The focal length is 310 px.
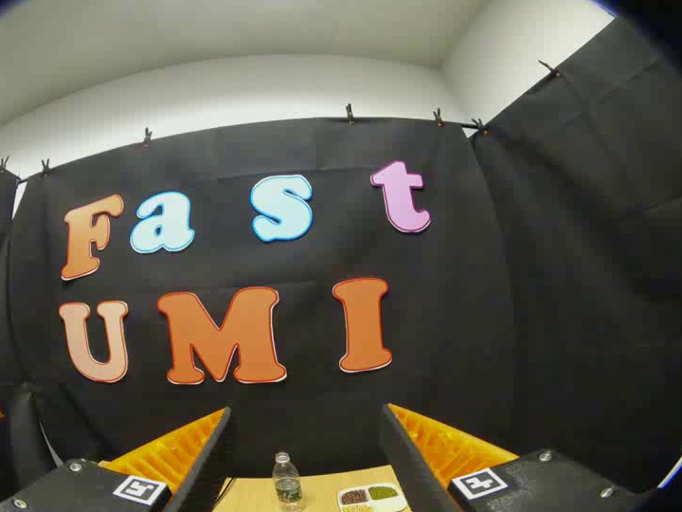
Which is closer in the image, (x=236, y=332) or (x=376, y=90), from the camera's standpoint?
(x=236, y=332)

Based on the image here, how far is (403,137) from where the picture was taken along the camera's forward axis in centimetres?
109.6

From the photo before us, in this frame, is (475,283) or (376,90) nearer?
(475,283)

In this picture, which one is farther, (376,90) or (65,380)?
(376,90)

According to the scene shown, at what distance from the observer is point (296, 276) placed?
83.6 centimetres

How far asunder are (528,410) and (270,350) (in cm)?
86.6

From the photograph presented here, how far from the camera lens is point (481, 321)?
2.919ft

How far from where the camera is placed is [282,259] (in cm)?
84.4

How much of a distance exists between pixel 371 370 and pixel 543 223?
78.7 cm

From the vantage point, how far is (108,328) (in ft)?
2.226

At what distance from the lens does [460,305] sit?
89.6 cm

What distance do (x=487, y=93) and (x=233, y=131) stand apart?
1742 mm

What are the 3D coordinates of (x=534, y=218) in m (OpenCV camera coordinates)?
(0.683, -0.160, 0.904)

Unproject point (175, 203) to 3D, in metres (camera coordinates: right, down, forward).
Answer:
(-0.507, -0.196, 0.834)

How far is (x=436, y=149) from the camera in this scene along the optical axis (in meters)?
1.104

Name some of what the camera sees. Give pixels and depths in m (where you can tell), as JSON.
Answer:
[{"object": "little divided dish", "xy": [371, 501], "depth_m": 0.482}, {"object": "small clear bottle", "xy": [287, 480]}]

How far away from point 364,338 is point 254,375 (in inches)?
12.88

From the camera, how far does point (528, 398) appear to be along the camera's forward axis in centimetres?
75.5
